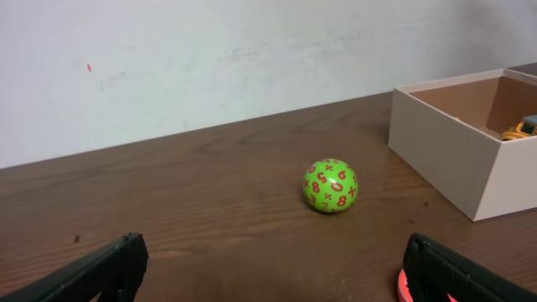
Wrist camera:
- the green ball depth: 0.309 meters
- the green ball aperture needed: 0.063 meters
